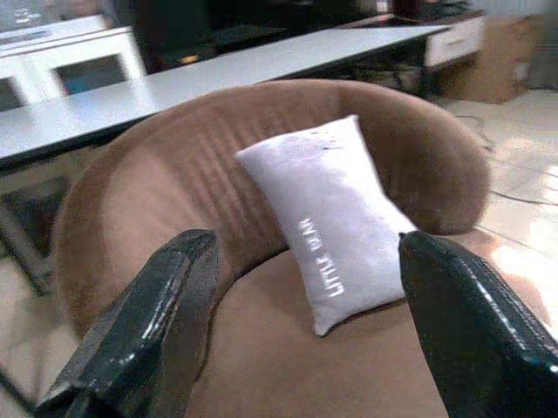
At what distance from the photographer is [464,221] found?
0.746m

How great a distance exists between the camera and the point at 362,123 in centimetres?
79.9

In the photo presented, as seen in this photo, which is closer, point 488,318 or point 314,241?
point 488,318

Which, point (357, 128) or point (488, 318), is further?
point (357, 128)

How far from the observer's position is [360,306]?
21.74 inches

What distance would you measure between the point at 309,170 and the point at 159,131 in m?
0.310

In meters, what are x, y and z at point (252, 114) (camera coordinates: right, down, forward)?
(-0.063, -0.208, 0.784)

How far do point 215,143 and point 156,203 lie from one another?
0.188 m

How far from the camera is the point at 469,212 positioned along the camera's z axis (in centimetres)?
73.6

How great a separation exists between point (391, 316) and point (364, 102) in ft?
1.580

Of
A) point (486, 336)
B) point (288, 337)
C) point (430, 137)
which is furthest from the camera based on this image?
point (430, 137)

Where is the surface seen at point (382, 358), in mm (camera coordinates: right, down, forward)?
(149, 221, 524)

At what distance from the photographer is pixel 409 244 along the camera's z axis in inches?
3.95

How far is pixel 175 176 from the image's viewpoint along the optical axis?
682 millimetres

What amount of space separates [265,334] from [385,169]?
0.433 metres

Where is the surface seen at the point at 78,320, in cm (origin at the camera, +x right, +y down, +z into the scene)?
(-26.5, 14.7, 46.7)

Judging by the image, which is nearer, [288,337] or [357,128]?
[288,337]

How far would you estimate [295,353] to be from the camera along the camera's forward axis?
22.07 inches

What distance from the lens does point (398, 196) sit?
78.1 centimetres

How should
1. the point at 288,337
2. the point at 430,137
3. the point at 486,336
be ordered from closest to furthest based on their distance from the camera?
the point at 486,336 < the point at 288,337 < the point at 430,137

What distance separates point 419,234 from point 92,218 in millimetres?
545

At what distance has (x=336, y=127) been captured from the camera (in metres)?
0.737
